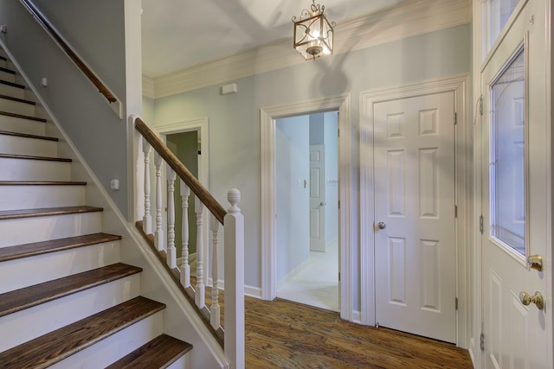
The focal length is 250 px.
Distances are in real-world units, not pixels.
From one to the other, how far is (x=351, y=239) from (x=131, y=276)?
1.79m

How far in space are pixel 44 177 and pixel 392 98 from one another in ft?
9.40

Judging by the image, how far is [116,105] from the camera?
5.63 feet

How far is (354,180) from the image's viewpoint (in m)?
2.31

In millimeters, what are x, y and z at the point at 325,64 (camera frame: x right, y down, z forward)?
(482, -1186, 2434)

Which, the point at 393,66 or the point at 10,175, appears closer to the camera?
the point at 10,175

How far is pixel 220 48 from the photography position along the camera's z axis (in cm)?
274

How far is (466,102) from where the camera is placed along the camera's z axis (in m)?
1.92

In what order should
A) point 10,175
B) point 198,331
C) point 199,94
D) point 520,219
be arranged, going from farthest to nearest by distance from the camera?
point 199,94
point 10,175
point 198,331
point 520,219

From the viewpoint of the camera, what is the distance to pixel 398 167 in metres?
2.15

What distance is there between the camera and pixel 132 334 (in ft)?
4.35

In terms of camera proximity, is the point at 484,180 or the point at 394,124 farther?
the point at 394,124

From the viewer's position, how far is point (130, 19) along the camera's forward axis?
1700 millimetres

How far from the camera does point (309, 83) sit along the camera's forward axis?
8.27 feet

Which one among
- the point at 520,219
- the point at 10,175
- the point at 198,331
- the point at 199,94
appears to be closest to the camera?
the point at 520,219

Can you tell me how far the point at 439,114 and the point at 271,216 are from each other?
1832mm

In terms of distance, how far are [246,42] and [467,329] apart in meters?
3.28

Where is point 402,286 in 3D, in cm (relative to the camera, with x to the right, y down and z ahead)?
(110, 89, 215)

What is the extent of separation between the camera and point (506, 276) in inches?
46.9

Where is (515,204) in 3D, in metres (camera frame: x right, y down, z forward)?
(1.11, 0.09, 1.15)

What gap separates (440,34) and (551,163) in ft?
5.69

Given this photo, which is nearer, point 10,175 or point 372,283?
point 10,175

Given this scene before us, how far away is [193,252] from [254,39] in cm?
333
